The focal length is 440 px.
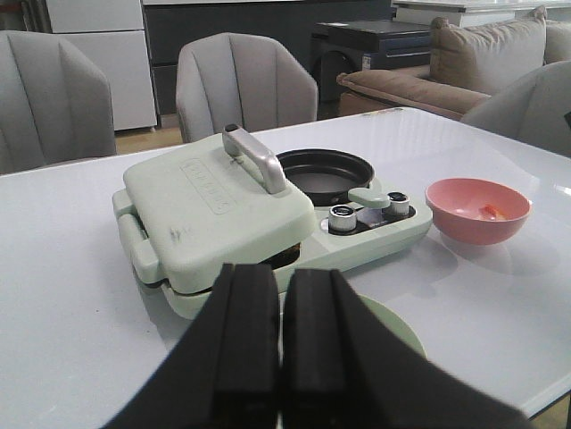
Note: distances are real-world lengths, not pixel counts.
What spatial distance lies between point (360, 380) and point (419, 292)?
0.48 metres

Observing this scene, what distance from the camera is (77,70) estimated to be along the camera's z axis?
5.140 feet

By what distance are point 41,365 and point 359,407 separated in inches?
17.73

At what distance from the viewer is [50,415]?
14.79 inches

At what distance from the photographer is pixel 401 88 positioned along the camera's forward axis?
1756 mm

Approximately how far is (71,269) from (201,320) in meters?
0.54

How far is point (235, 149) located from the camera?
1.811ft

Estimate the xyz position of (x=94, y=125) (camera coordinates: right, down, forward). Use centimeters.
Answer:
(-71.3, -25.5, 163.3)

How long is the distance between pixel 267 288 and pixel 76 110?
1.72 metres

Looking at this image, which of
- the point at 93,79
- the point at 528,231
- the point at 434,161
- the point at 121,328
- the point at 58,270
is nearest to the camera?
the point at 121,328

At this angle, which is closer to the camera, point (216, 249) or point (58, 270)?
point (216, 249)

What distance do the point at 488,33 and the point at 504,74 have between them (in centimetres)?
19.8

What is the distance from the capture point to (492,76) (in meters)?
1.93

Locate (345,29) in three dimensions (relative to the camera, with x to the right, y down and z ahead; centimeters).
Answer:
(30.3, -84.3, 224.5)

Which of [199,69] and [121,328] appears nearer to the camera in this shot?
[121,328]

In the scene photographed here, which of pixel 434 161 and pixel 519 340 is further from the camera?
pixel 434 161

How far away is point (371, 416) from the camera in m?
0.07

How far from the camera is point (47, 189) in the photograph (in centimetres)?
76.8

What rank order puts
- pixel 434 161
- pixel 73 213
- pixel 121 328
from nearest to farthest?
pixel 121 328
pixel 73 213
pixel 434 161

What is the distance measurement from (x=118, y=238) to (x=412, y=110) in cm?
87.0

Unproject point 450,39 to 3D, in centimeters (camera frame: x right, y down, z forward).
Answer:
(68.0, -64.1, 183.0)

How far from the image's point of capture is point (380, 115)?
1.16 metres

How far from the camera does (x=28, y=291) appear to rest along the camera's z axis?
0.52 meters
